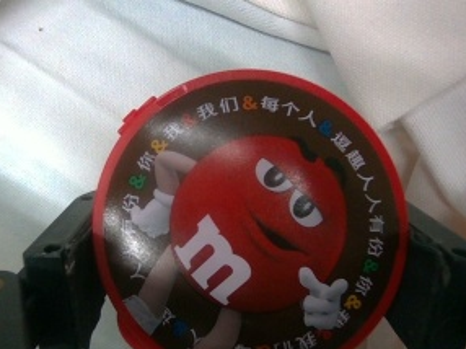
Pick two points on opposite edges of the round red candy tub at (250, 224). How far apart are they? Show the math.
Real size ~ 6.8 cm
Edges: (93, 228), (406, 228)
Apparent size = 406 - 93 = 313 px
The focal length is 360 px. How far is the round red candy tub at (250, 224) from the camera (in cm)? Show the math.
Distance from the camera = focal length * real size / apparent size = 360 * 6.8 / 313 = 7.8 cm
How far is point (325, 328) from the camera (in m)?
0.078
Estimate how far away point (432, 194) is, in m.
0.115
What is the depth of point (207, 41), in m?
0.148
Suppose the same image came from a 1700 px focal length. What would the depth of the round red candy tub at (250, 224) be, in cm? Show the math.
Distance from the camera = focal length * real size / apparent size = 1700 * 6.8 / 313 = 36.9 cm
